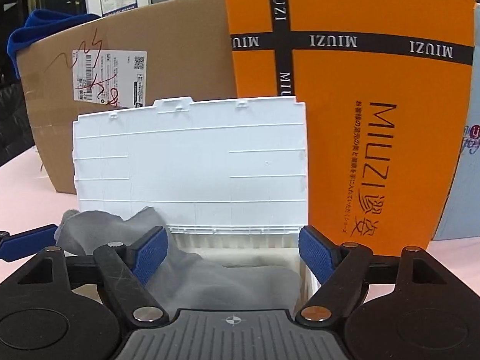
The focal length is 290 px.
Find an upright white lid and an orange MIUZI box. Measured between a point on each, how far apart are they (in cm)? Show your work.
Upright white lid: pixel (189, 166), depth ≈ 22.4 cm
Orange MIUZI box: pixel (354, 98), depth ≈ 20.5 cm
Gap across the image ≈ 14.0 cm
Depth gap = 22.4 - 20.5 = 1.9 cm
Distance = √(gap across the image² + depth gap²) = √(14.0² + 1.9²) = 14.1 cm
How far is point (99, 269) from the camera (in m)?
0.079
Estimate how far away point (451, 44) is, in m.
0.150
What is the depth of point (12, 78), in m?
2.497
